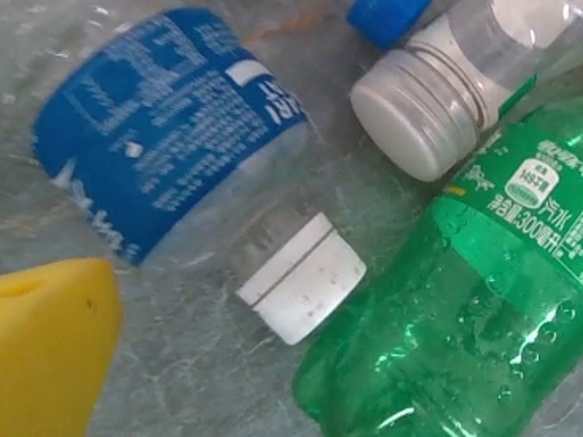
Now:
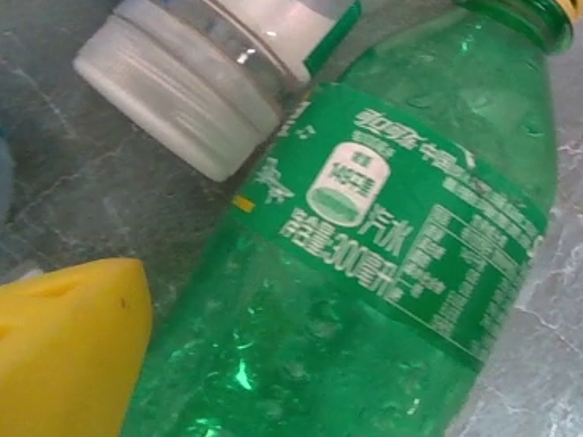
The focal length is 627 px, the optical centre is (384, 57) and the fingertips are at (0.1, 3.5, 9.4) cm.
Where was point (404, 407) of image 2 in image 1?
[554, 331]
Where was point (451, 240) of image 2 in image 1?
out of view
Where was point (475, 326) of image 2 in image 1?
out of view
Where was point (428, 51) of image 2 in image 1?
[581, 112]
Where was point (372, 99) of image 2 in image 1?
[548, 134]
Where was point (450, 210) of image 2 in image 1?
out of view
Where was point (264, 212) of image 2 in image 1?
[474, 195]
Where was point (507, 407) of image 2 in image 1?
out of view
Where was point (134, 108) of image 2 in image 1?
[398, 120]
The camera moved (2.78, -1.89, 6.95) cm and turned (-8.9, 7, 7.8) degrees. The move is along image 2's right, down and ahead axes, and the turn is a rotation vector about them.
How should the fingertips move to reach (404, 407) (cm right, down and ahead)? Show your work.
Same point in image 1: (554, 331)
Lens distortion: small
Corrected for the turn = (554, 331) rotated by (8.9, -7, -7.8) degrees = (494, 198)
Disparity in y = 198 - 407 = -209 px
Pixels from centre = 198 - 57 = 141 px
Depth = (focal length * move down - pixels from centre * move ahead) / disparity = (627 * (-1.89) - 141 * 6.95) / (-209) = (-1185.03 - 979.95) / (-209) = -2164.98 / (-209) = 10.4 cm
Right of the camera = (x - centre x) * depth / focal length = (404 - 384) * 10.4 / 627 = 0.3 cm
Down from the camera = (y - centre y) * depth / focal length = (407 - 57) * 10.4 / 627 = 5.8 cm
Offset = (right, down, depth) - fingertips = (0.3, 5.8, 10.4) - (0.1, 3.5, 9.4) = (0.2, 2.3, 1.0) cm
Between the fingers? no
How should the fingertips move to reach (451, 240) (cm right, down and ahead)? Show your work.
Same point in image 1: out of view, so can't triangulate
Depth by eye ~ 10.6 cm
Right of the camera = (x - centre x) * depth / focal length = (451 - 384) * 10.6 / 627 = 1.1 cm
Down from the camera = (y - centre y) * depth / focal length = (240 - 57) * 10.6 / 627 = 3.1 cm
Offset = (right, down, depth) - fingertips = (1.1, 3.1, 10.6) - (0.1, 3.5, 9.4) = (1.0, -0.4, 1.2) cm
Between the fingers? maybe
